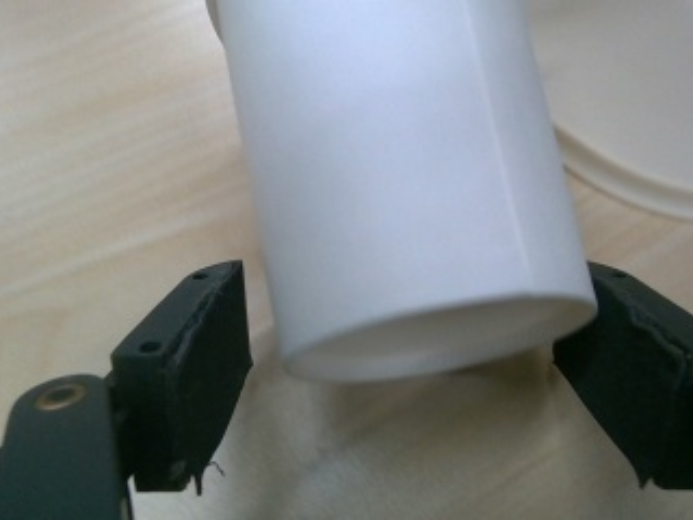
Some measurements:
(1) From where this photo was taken, how far away is the spot at x=68, y=105?
Solution: That's 0.167 meters.
(2) Quick one: the spot at x=154, y=102 or the spot at x=574, y=410, which is farther out from the camera?
Solution: The spot at x=154, y=102 is more distant.
(3) How far from the camera would you say the spot at x=373, y=98 is?
Solution: Approximately 0.081 meters.
(4) In this image, which is closer: the spot at x=304, y=232 or the spot at x=468, y=434?
Solution: The spot at x=304, y=232 is nearer.
